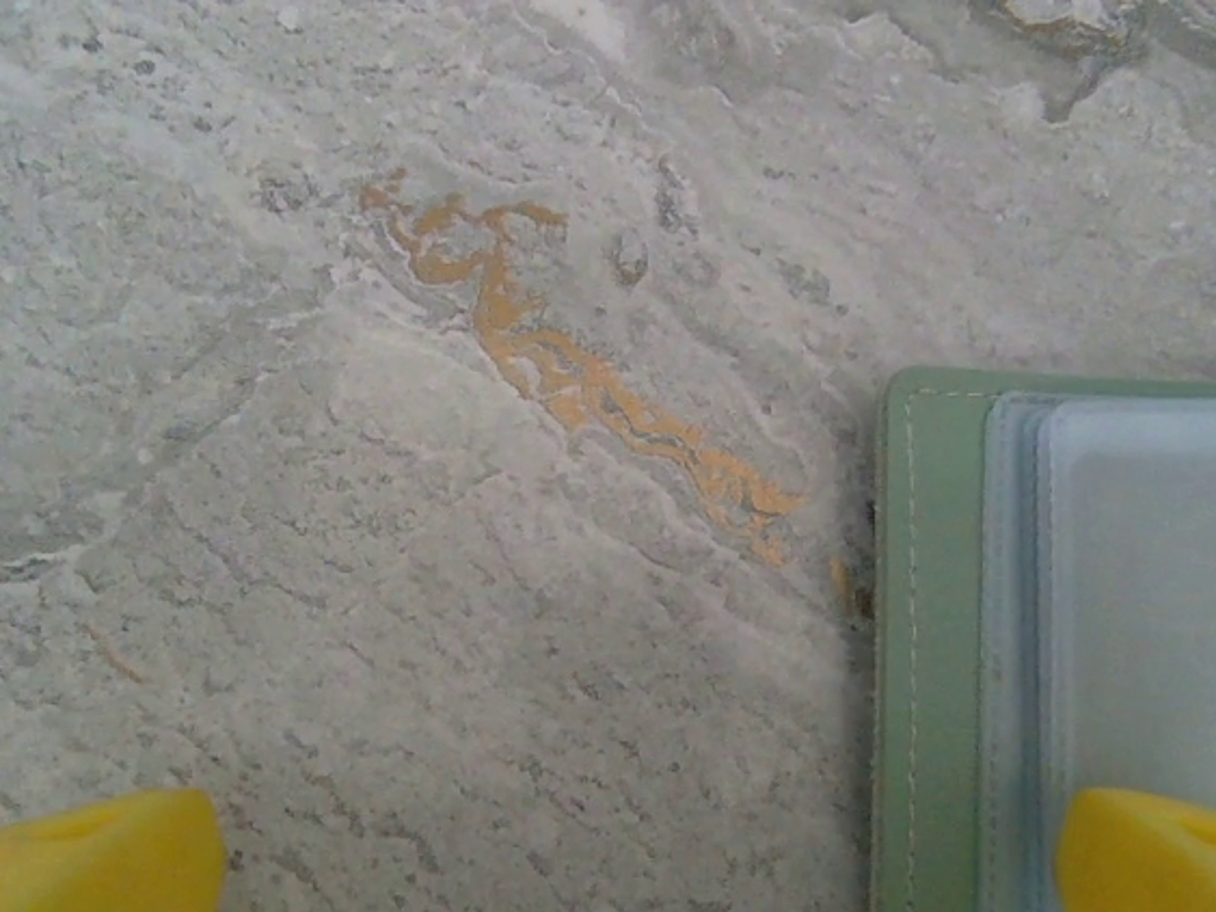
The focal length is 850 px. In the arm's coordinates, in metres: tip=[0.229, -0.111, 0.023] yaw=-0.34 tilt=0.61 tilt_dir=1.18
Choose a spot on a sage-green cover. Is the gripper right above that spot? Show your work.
Sage-green cover: pixel (929, 843)
Spot straight below the gripper: (634, 820)
Error right in the picture ≈ 0.034 m
Error up in the picture ≈ -0.002 m
Picture right, in the arm's axes = (cos(yaw), sin(yaw)) = (cos(-0.34), sin(-0.34)) = (0.943, -0.333)
Picture up, in the arm's axes = (-sin(yaw), cos(yaw)) = (0.333, 0.943)
Move = error right × picture right + error up × picture up = 0.034 × (0.943, -0.333) + (-0.002) × (0.333, 0.943) = (0.031, -0.013) m
Target = tip + move = (0.229, -0.111) + (0.031, -0.013) = (0.260, -0.124) m
Length of the move = √(0.031² + (-0.013)²) = 0.034 m
Lined up (within 0.02 m)? 0.034 ≥ 0.02, so no
